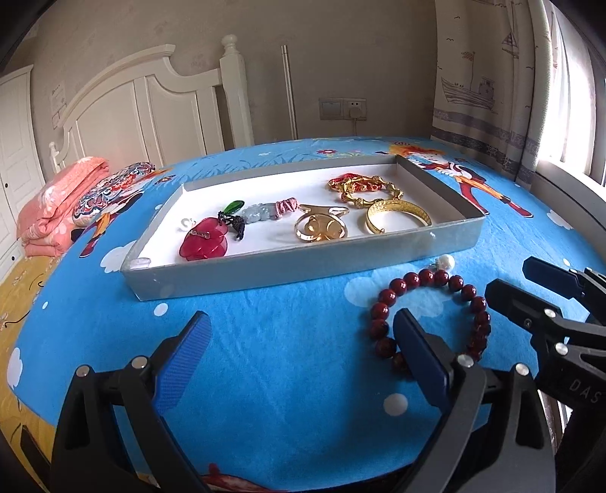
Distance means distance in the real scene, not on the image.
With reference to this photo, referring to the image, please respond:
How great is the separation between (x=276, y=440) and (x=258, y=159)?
0.441 m

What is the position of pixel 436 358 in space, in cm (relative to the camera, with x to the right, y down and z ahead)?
(4.8, 3.9, 6.7)

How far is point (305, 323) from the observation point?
0.441 feet

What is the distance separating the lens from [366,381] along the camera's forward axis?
3.97 inches

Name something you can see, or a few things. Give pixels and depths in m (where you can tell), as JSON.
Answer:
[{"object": "red translucent apple pendant", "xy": [205, 243], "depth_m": 0.172}, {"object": "grey tray", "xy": [303, 262], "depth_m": 0.149}, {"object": "gold bangle", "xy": [398, 220]}, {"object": "blue cartoon bedsheet", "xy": [284, 341], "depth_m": 0.125}]

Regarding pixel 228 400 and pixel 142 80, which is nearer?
pixel 228 400

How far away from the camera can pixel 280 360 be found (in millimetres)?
116

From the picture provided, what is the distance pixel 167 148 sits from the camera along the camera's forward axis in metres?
0.833

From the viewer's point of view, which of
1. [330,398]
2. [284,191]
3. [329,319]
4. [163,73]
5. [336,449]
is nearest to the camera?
[336,449]

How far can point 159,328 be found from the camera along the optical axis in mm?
135

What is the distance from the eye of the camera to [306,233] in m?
0.193

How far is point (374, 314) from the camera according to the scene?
13.0cm

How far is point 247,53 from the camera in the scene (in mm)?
631

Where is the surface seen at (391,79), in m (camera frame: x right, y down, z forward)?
(0.333, -0.635, 0.653)

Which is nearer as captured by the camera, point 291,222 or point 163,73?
point 291,222

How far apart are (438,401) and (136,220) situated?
14.93 inches

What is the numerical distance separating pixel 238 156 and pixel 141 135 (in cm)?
76.1

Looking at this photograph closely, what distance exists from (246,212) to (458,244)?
0.639 ft
